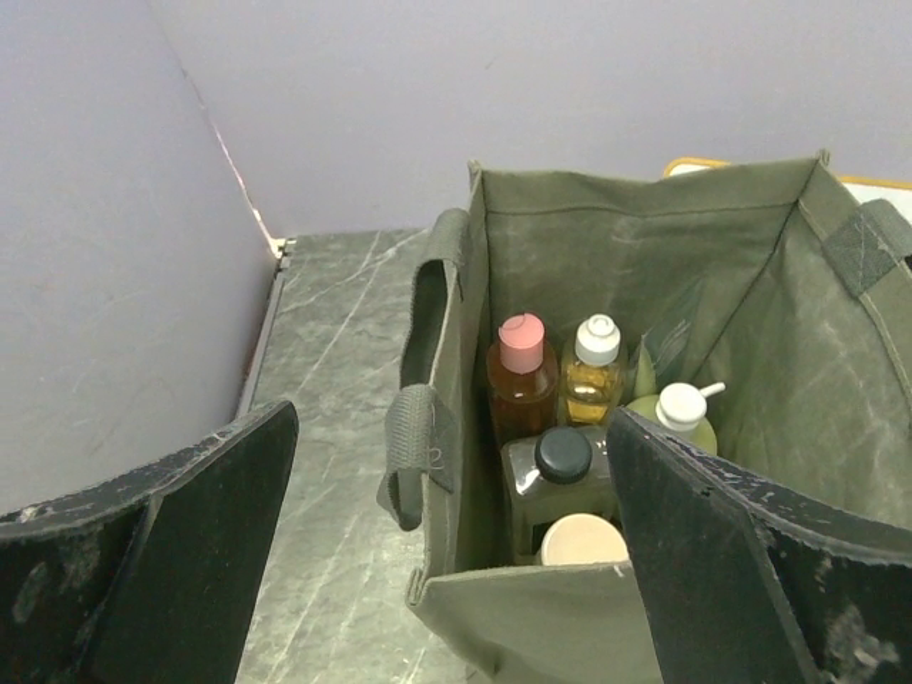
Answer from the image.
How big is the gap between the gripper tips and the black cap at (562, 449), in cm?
21.6 cm

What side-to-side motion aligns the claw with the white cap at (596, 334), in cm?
right 9.6 cm

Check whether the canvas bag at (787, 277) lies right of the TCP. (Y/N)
Y

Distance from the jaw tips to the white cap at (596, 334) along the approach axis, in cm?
17.8 cm

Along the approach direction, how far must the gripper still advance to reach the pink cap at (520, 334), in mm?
169 mm

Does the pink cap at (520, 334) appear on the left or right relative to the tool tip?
right

